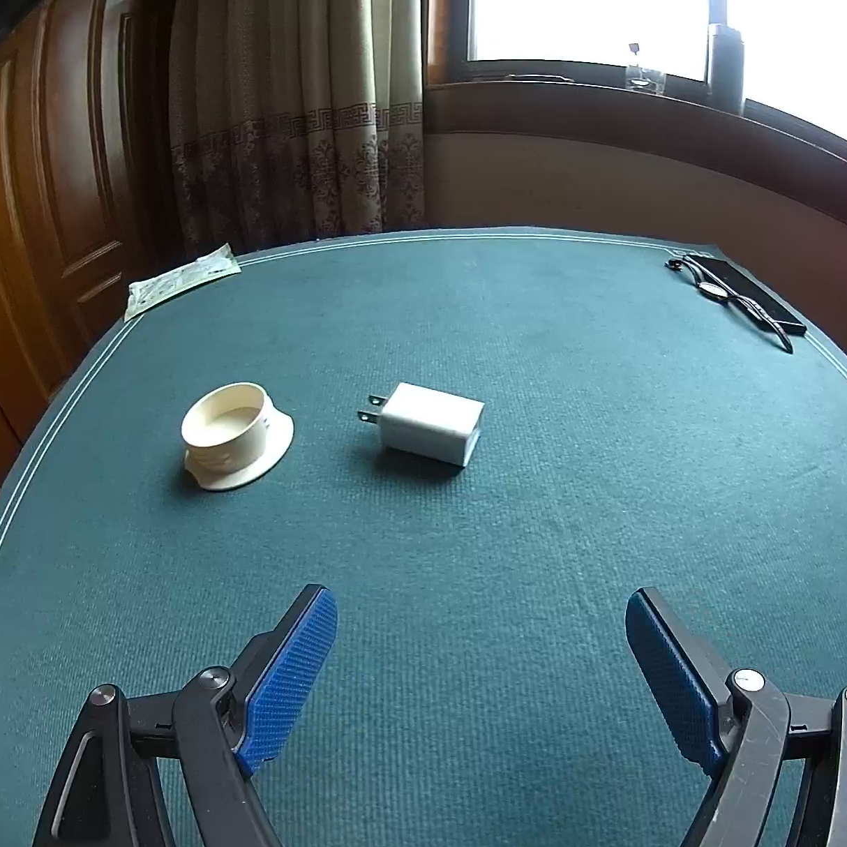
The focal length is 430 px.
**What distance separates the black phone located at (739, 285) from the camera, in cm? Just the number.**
38.1

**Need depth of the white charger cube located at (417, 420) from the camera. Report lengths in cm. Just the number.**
18.9

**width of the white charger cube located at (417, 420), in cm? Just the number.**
3.1

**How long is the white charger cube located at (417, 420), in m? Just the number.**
0.047

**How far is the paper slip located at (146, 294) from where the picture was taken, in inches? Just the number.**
13.9

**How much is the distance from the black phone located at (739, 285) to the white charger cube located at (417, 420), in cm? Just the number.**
41.7

